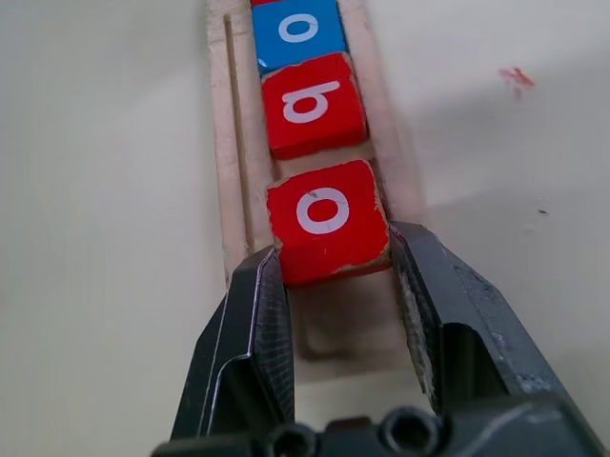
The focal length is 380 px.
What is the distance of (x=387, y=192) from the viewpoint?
0.114m

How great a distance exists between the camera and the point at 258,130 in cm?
12.6

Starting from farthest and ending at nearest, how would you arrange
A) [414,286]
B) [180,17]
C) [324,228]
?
[180,17], [324,228], [414,286]

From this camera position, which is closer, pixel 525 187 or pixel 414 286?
pixel 414 286

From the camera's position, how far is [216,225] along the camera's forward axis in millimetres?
129

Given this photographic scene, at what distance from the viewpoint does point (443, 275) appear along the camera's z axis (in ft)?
0.232

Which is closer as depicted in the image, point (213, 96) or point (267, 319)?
point (267, 319)

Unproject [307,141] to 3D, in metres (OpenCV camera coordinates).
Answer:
(0.002, -0.027, 0.115)

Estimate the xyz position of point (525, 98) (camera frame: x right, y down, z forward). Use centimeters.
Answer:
(7.3, -4.2, 12.1)

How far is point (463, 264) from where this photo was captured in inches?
2.88

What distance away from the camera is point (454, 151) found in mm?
119

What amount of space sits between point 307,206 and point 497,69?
0.083 m

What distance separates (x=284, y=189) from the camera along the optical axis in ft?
0.346

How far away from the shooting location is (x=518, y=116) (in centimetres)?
11.9

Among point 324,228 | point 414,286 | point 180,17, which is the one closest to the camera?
point 414,286

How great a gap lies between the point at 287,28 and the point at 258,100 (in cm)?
2.7

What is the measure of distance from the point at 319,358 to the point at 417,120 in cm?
8.2

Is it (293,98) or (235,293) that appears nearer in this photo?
(235,293)

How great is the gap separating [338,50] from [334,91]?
0.052 ft

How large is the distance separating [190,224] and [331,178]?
55 mm

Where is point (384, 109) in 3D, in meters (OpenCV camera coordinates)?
(0.027, -0.039, 0.122)

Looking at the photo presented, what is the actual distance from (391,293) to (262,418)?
5.3 centimetres

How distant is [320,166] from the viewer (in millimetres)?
119
